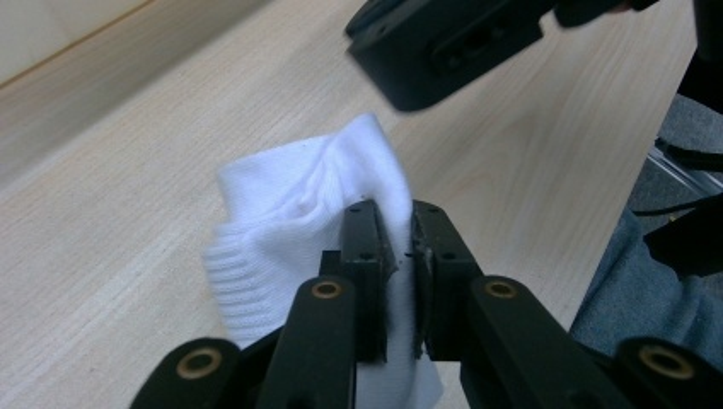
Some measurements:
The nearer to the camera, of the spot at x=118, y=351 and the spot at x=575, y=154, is the spot at x=118, y=351.
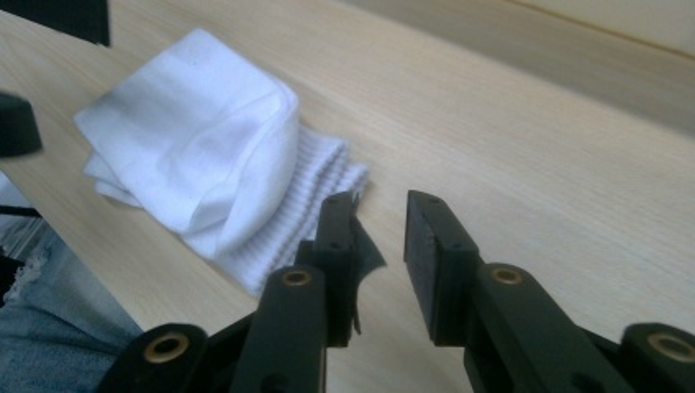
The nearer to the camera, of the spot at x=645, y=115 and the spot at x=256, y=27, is the spot at x=645, y=115.
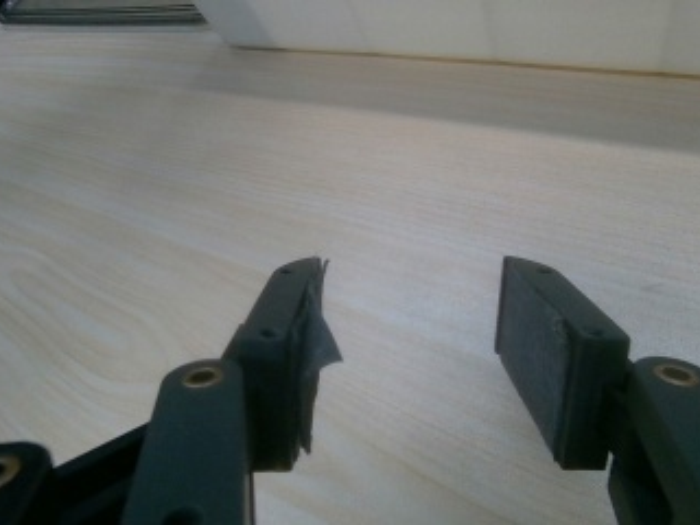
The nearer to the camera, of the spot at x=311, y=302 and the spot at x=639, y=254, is the spot at x=311, y=302.
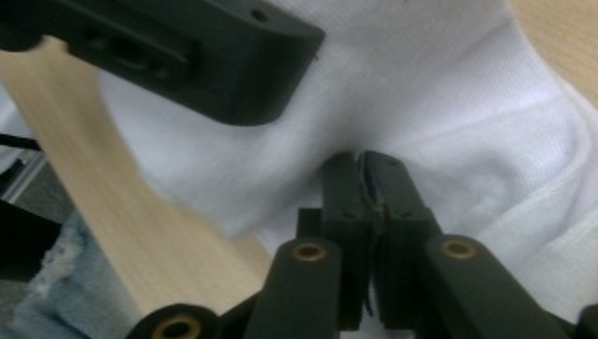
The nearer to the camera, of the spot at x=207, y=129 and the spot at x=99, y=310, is the spot at x=207, y=129.
